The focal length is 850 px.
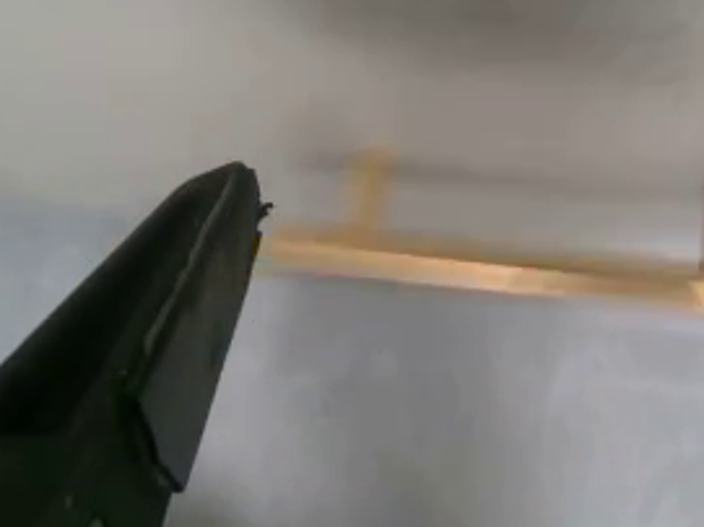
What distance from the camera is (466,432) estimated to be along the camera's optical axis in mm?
604

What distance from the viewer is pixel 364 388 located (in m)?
0.629

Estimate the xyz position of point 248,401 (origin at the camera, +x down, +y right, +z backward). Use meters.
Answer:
(0.100, -0.072, -0.659)

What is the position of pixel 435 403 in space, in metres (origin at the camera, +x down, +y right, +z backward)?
(0.099, 0.061, -0.612)

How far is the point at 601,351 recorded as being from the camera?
577 millimetres

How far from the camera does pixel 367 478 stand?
2.048 feet

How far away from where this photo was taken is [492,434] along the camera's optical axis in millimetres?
599

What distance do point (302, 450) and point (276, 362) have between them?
0.219ft

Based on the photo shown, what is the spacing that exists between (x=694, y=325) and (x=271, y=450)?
12.47 inches

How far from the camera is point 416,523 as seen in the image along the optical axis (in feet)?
2.002

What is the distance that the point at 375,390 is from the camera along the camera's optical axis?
626 millimetres

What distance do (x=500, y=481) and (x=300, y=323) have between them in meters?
0.184

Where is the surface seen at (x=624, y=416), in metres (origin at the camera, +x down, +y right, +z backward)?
(0.107, 0.189, -0.573)

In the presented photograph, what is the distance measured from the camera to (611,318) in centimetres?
57.5

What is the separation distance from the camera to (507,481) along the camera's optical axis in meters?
0.594
